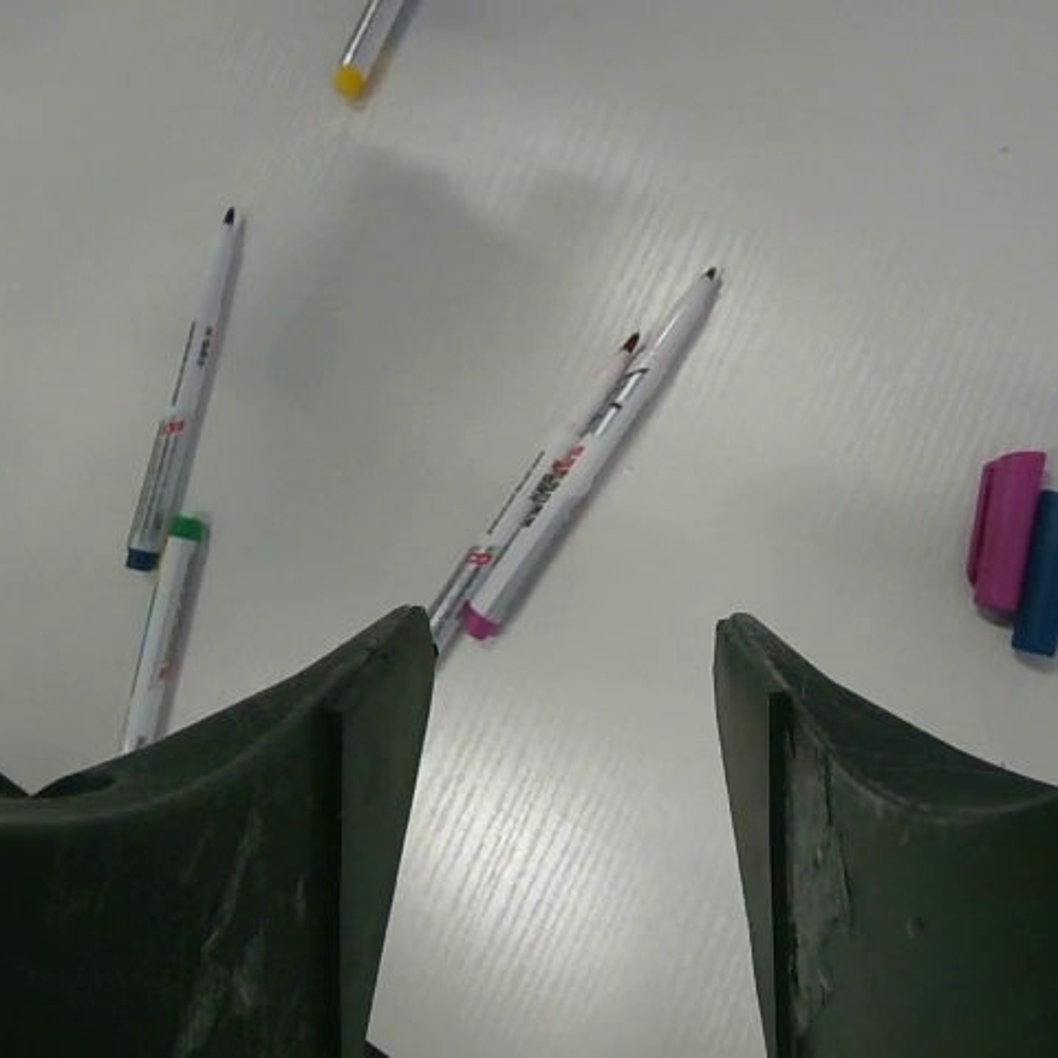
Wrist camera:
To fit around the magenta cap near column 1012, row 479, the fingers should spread 0.5 inches.
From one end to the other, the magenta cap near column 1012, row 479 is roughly 1.6 inches.
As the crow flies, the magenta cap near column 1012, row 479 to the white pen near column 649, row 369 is 4.1 inches.
